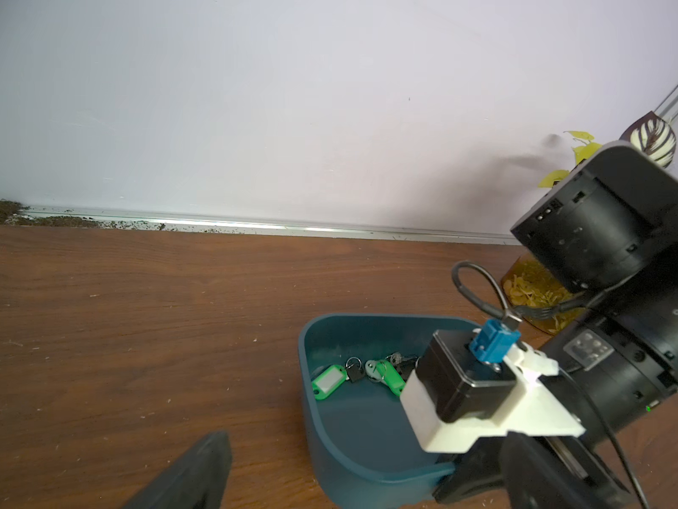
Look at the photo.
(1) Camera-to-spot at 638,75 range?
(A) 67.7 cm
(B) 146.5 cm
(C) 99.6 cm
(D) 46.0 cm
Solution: (D) 46.0 cm
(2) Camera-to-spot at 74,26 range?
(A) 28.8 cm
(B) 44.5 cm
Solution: (A) 28.8 cm
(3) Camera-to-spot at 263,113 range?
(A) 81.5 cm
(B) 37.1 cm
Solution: (B) 37.1 cm
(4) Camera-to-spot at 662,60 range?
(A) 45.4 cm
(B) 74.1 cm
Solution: (A) 45.4 cm
